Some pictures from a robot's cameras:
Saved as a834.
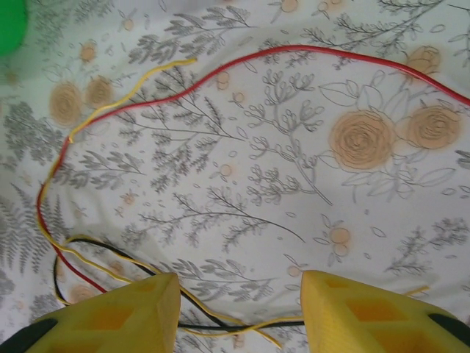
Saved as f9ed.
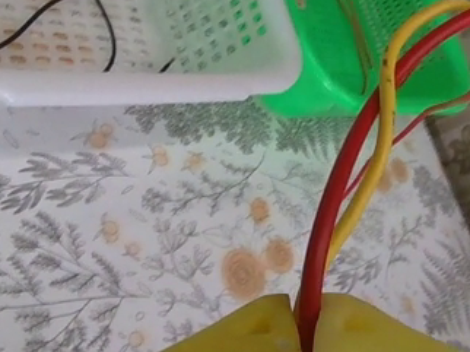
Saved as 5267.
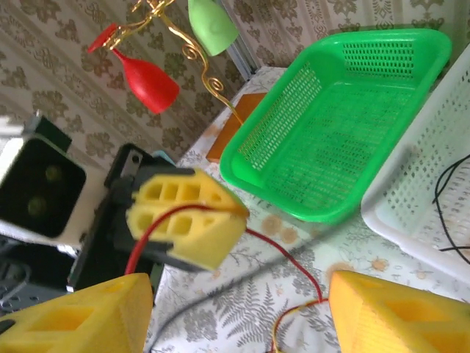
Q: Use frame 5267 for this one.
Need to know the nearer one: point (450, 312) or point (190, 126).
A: Closer: point (450, 312)
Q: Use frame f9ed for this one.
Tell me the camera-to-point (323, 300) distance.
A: It's 8.9cm away.
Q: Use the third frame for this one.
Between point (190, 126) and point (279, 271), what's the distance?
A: About 53.2cm apart.
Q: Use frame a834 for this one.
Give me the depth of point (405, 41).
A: It's roughly 17.3cm from the lens.
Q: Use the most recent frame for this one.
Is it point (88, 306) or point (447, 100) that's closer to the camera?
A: Point (88, 306), I think.
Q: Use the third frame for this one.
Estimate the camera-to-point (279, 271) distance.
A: It's roughly 45.0cm from the lens.
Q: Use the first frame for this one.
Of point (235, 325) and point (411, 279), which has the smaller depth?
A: Point (411, 279) sits closer.
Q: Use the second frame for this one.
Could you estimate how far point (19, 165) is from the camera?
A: The depth is 35.3cm.
